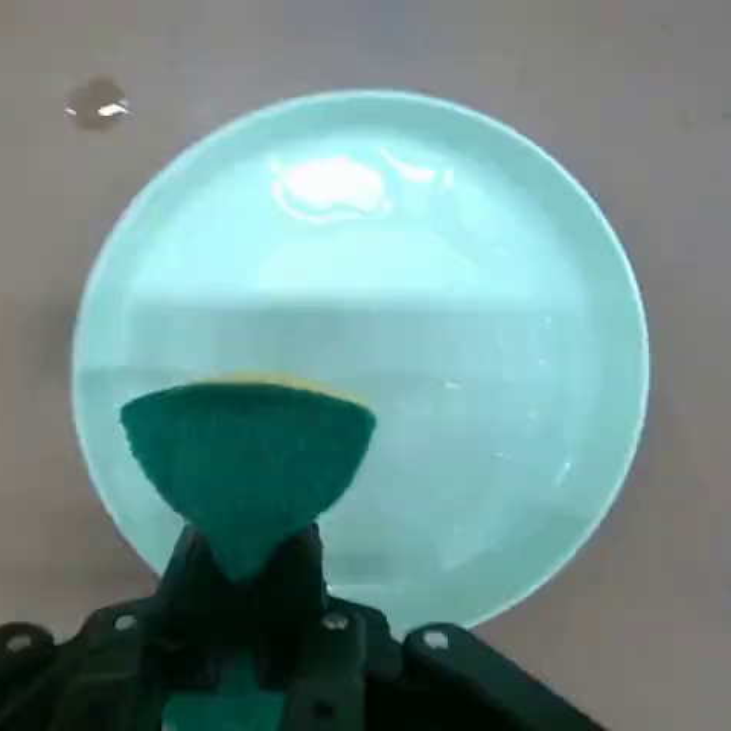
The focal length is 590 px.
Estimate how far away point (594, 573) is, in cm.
22.0
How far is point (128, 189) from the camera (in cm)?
19.5
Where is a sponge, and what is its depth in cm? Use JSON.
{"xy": [248, 465], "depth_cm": 12.6}
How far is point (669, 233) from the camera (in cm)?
19.4
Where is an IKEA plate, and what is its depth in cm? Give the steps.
Position in the image: (497, 383)
Edges: (87, 282), (643, 422)
Size in pixels = sqrt((643 - 87)^2 + (422 - 282)^2) = 573 px
Physical size: about 18.0 cm
Depth = focal length * physical size / size in pixels = 590 * 18.0 / 573 = 18.5 cm
